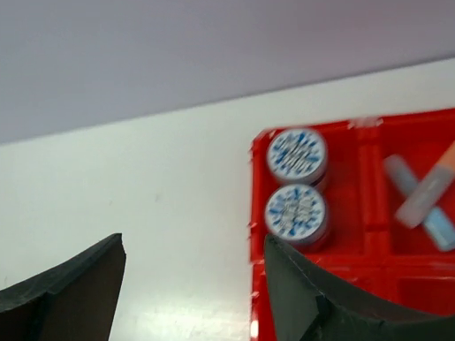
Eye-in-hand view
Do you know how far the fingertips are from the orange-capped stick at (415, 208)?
The gap is 0.301m.
